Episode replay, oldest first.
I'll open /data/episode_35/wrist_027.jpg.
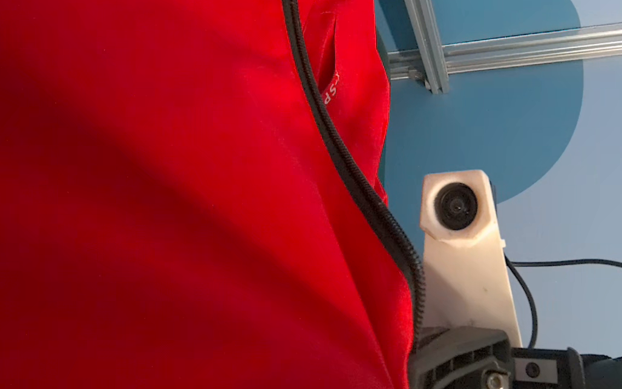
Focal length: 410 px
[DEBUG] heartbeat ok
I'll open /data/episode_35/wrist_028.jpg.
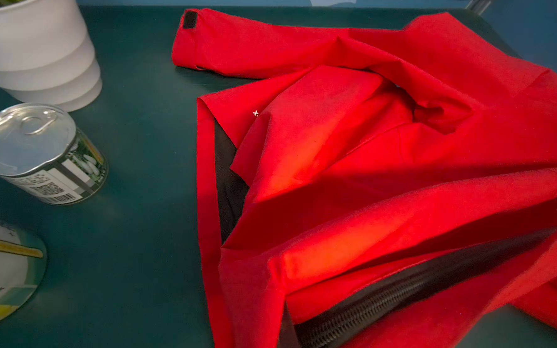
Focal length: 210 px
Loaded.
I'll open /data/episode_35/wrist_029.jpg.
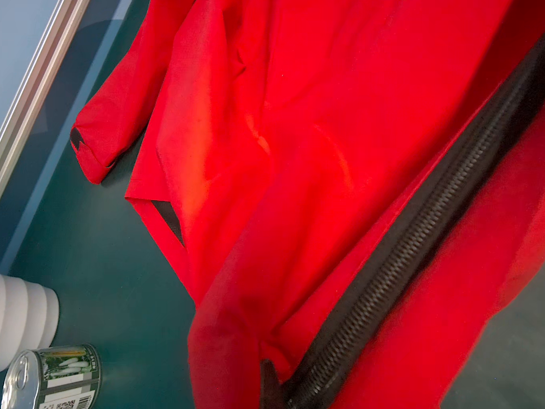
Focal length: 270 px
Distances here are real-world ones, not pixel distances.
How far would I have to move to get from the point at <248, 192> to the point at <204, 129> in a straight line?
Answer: 68 millimetres
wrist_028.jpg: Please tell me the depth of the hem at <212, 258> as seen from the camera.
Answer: 207 millimetres
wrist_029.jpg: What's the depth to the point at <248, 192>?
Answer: 237 millimetres
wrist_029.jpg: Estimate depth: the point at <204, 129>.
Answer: 242 millimetres
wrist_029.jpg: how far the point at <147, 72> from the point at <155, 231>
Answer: 179 millimetres
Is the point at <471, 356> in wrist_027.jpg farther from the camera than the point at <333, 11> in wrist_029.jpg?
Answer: no
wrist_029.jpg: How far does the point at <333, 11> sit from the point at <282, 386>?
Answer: 278 millimetres
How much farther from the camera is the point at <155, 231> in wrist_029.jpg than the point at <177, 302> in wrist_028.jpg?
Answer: 103 millimetres
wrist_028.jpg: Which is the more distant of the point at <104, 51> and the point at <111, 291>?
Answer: the point at <104, 51>
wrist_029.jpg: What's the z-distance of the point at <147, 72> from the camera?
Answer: 317 millimetres
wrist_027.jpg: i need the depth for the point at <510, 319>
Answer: 180 millimetres
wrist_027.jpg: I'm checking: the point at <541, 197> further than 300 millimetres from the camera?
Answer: yes
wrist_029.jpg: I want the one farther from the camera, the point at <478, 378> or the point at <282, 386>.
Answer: the point at <478, 378>
